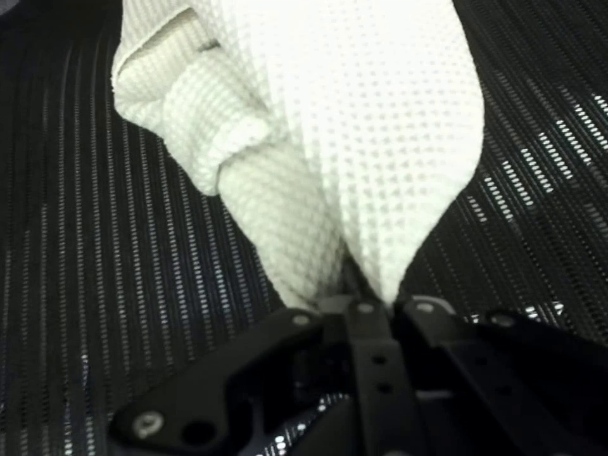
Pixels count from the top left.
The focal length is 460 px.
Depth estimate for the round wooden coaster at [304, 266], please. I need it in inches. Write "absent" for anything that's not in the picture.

absent

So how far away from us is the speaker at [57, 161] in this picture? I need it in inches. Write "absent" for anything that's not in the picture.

absent

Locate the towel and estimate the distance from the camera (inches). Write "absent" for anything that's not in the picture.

[380, 127], 5.9in

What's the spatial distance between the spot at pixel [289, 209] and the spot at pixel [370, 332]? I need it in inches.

Approx. 2.5in.

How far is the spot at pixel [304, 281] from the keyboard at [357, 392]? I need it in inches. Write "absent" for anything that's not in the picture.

absent

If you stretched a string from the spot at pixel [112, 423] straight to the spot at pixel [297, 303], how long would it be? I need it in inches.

Approx. 3.3in.

